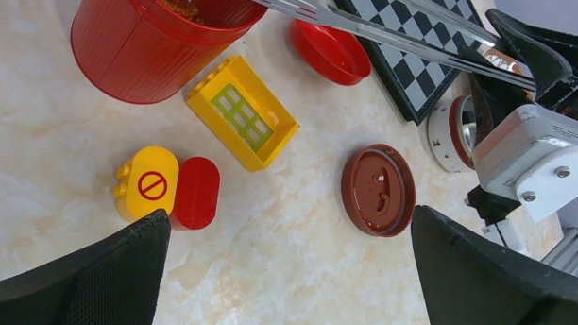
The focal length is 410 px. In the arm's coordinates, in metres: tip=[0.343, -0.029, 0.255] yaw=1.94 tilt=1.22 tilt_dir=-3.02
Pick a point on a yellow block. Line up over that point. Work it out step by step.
Yellow block: pixel (148, 173)
Going straight down, the gripper lands at: (133, 250)
Offset right in the image: about -0.003 m
Offset up in the image: about 0.060 m
Image right, in the arm's axes = (cos(yaw), sin(yaw)) = (cos(1.94), sin(1.94)) = (-0.361, 0.933)
Image up, in the arm's axes = (-sin(yaw), cos(yaw)) = (-0.933, -0.361)
Move = offset right * image right + offset up * image up = -0.003 * (-0.361, 0.933) + 0.060 * (-0.933, -0.361) = (-0.055, -0.024) m
Goal = tip + move = (0.343, -0.029) + (-0.055, -0.024) = (0.288, -0.053) m
Length of the move = sqrt((-0.055)^2 + (-0.024)^2) = 0.060 m
Lined up to begin with (within 0.02 m)? 0.060 >= 0.02, so no
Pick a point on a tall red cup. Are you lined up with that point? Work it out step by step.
Tall red cup: pixel (143, 49)
Going straight down, the gripper lands at: (133, 250)
Offset right in the image: about -0.032 m (measured parallel to the ground, though from here the point appears right of the landing spot)
Offset up in the image: about 0.125 m
Image right, in the arm's axes = (cos(yaw), sin(yaw)) = (cos(1.94), sin(1.94)) = (-0.361, 0.933)
Image up, in the arm's axes = (-sin(yaw), cos(yaw)) = (-0.933, -0.361)
Move = offset right * image right + offset up * image up = -0.032 * (-0.361, 0.933) + 0.125 * (-0.933, -0.361) = (-0.105, -0.075) m
Goal = tip + move = (0.343, -0.029) + (-0.105, -0.075) = (0.238, -0.104) m
Length of the move = sqrt((-0.105)^2 + (-0.075)^2) = 0.129 m
Lined up (within 0.02 m)? 0.129 >= 0.02, so no
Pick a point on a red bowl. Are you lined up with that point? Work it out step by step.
Red bowl: pixel (340, 50)
Going straight down, the gripper lands at: (133, 250)
Offset right in the image: about 0.222 m
Offset up in the image: about 0.257 m
Image right, in the arm's axes = (cos(yaw), sin(yaw)) = (cos(1.94), sin(1.94)) = (-0.361, 0.933)
Image up, in the arm's axes = (-sin(yaw), cos(yaw)) = (-0.933, -0.361)
Move = offset right * image right + offset up * image up = 0.222 * (-0.361, 0.933) + 0.257 * (-0.933, -0.361) = (-0.320, 0.114) m
Goal = tip + move = (0.343, -0.029) + (-0.320, 0.114) = (0.023, 0.085) m
Length of the move = sqrt((-0.320)^2 + 0.114^2) = 0.340 m
Lined up (within 0.02 m)? 0.340 >= 0.02, so no
